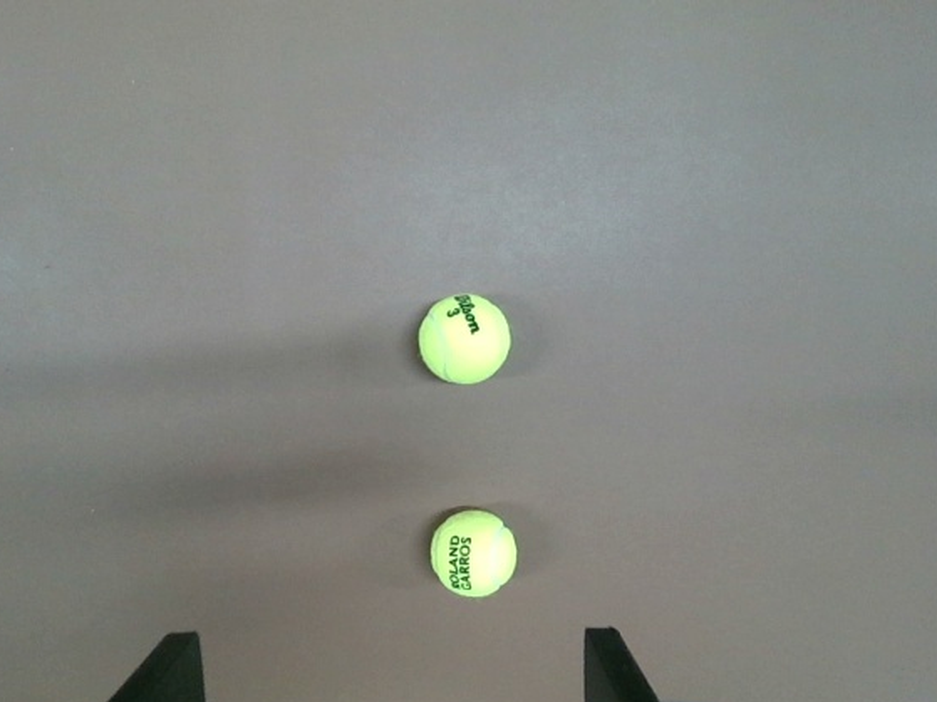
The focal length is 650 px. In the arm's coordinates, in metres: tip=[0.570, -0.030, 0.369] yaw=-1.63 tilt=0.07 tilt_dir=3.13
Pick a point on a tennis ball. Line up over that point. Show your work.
Tennis ball: pixel (463, 335)
Spot straight below the gripper: (416, 393)
Offset right in the image ≈ 0.036 m
Offset up in the image ≈ 0.051 m
Image right, in the arm's axes = (cos(yaw), sin(yaw)) = (cos(-1.63), sin(-1.63)) = (-0.059, -0.998)
Image up, in the arm's axes = (-sin(yaw), cos(yaw)) = (0.998, -0.059)
Move = offset right × image right + offset up × image up = 0.036 × (-0.059, -0.998) + 0.051 × (0.998, -0.059) = (0.049, -0.039) m
Goal = tip + move = (0.570, -0.030) + (0.049, -0.039) = (0.619, -0.069) m
Distance to move = √(0.049² + (-0.039)²) = 0.063 m
Lined up to begin with (within 0.02 m)? 0.063 ≥ 0.02, so no
